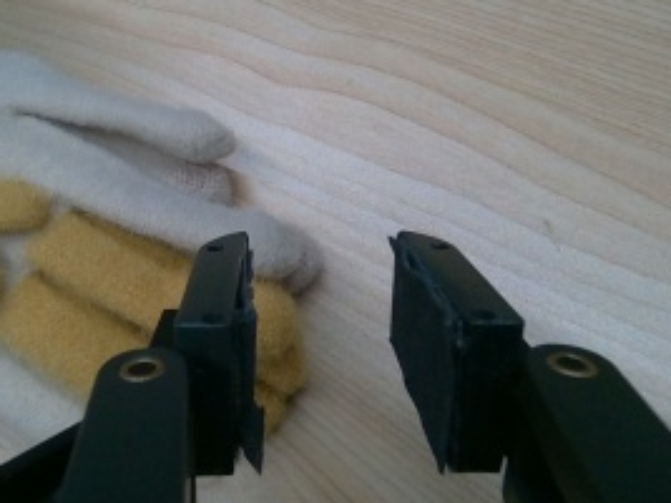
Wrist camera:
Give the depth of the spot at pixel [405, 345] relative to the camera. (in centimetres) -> 9.2 centimetres
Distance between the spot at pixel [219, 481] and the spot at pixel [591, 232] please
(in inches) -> 4.6 inches
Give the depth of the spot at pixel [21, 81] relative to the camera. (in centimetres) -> 15.1 centimetres
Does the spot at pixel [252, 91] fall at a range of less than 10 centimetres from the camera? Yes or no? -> No
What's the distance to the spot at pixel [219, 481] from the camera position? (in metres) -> 0.133 metres
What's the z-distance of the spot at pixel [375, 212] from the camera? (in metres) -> 0.160 metres
